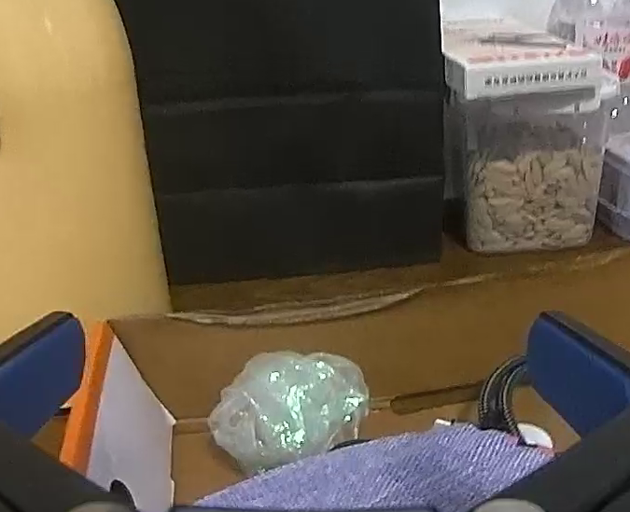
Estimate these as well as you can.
Question: Locate a soft lilac cloth and estimate the distance from the camera (cm). Write "not visible" for anything that's not in the picture.
Answer: [359, 475], 23.9 centimeters

Question: If you stretched a string from pixel [627, 439] straight to pixel [412, 190], how long would it be? (Unit: cm)
Answer: 39.9

Question: Estimate the real-world distance between pixel [629, 385] and pixel [391, 362]. (Unit: cm)
Answer: 23.8

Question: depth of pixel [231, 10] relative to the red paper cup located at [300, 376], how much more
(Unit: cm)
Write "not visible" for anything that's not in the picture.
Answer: not visible

